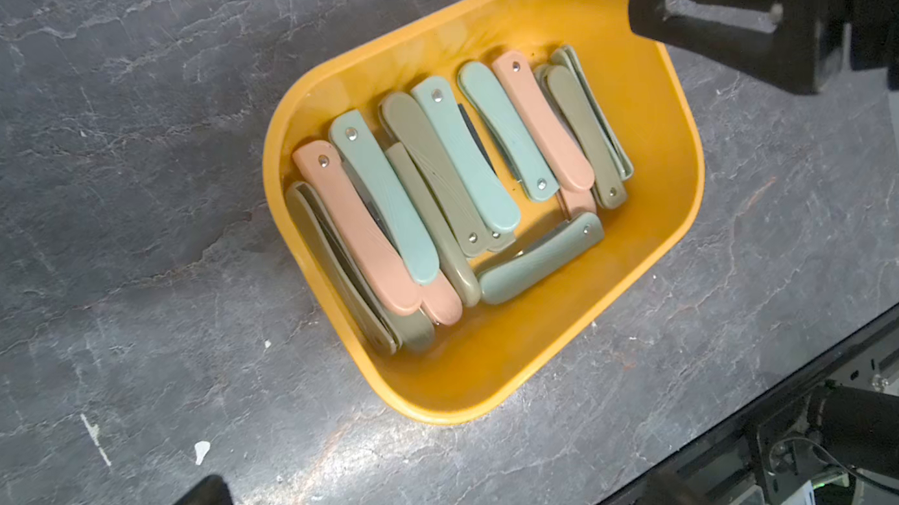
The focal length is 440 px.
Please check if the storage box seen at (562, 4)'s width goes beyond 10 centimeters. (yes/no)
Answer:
Yes.
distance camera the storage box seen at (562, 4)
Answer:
~27.3 centimeters.
